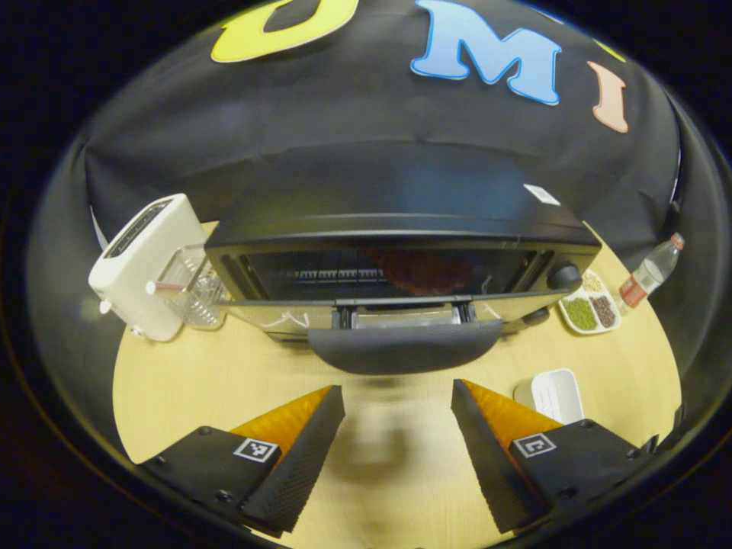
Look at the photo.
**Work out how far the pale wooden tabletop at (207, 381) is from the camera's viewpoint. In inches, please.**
9.1 inches

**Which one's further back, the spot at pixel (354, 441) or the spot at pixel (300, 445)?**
The spot at pixel (354, 441)

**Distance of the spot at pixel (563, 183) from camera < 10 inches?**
No

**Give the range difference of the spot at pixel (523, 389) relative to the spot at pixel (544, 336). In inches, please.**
-2.4 inches

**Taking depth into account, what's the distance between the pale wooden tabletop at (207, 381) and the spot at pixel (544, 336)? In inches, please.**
17.3 inches

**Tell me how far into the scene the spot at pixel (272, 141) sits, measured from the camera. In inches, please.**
14.1 inches

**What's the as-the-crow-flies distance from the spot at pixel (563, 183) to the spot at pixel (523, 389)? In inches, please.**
20.8 inches

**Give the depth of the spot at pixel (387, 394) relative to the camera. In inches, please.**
8.7 inches

